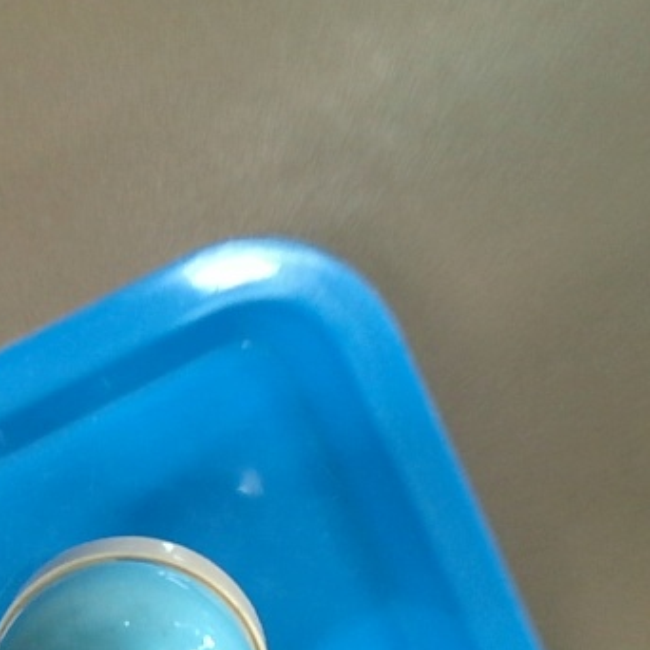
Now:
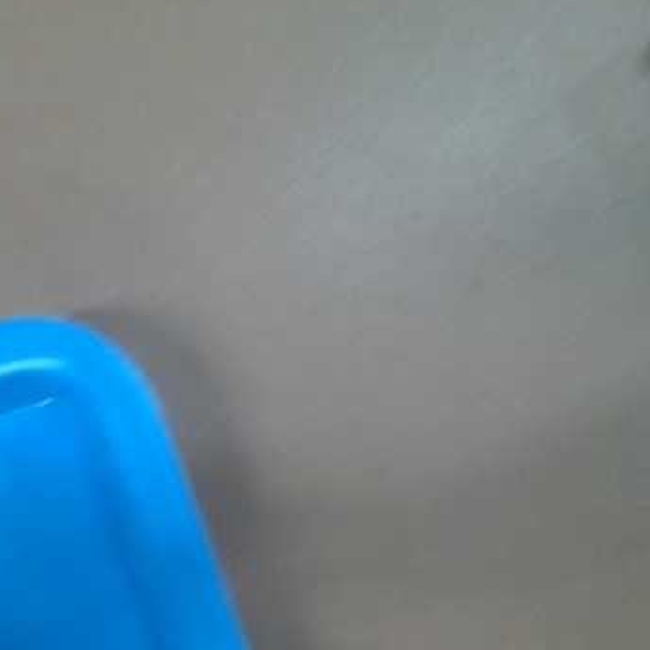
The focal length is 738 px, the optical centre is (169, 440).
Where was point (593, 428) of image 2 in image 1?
out of view
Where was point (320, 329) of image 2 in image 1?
[524, 228]
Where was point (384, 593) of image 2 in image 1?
[613, 510]
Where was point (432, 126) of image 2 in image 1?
out of view
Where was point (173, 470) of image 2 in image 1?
[423, 398]
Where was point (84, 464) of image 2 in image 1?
[280, 412]
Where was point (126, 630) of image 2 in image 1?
[342, 591]
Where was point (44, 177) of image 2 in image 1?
[198, 85]
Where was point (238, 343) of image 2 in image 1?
[436, 253]
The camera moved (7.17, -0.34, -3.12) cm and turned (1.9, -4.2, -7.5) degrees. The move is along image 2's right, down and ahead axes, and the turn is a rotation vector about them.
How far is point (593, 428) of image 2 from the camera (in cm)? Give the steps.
Match in image 1: out of view, so can't triangulate
Depth by eye ≈ 22.3 cm
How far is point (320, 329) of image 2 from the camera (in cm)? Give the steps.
Match in image 1: (524, 228)
Lens distortion: small
Corrected for the turn = (524, 228) rotated by (-1.9, 4.2, 7.5) degrees = (614, 299)
Disparity in x = 614 - 320 = 294 px
Pixels from centre = 614 - 169 = 445 px
Depth = (focal length · move right - pixels from centre · move ahead) / disparity = (738 · 7.17 - 445 · (-3.12)) / 294 = (5291.46 - (-1388.4)) / 294 = 6679.86 / 294 = 22.7 cm
